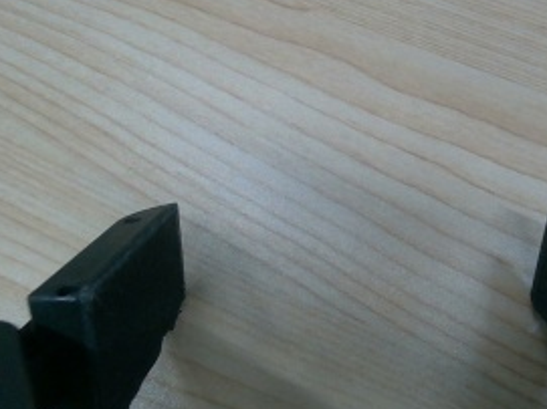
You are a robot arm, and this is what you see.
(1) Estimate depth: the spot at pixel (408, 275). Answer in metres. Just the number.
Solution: 0.10
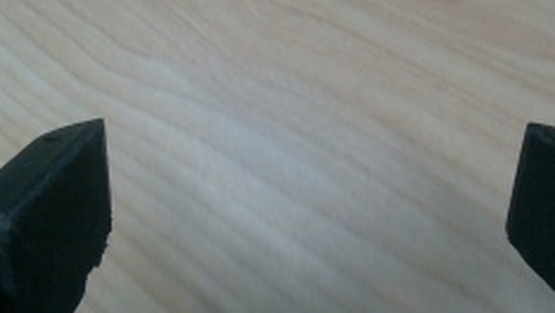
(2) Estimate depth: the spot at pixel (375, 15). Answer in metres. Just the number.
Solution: 0.18
